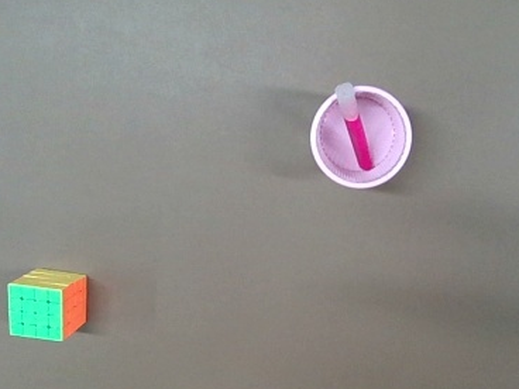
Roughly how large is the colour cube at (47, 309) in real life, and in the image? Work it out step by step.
True size: about 7.8 cm
Edges: (47, 269), (47, 338)
Size in the image = 338 - 269 = 69 px
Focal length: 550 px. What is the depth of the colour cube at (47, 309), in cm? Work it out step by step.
Distance from the camera = focal length * true size / size in the image = 550 * 7.8 / 69 = 62.2 cm
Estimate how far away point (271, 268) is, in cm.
61.5
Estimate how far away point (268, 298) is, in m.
0.624
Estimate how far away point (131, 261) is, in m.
0.619
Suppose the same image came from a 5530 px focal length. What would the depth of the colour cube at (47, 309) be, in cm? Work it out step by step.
Distance from the camera = focal length * true size / size in the image = 5530 * 7.8 / 69 = 625.1 cm
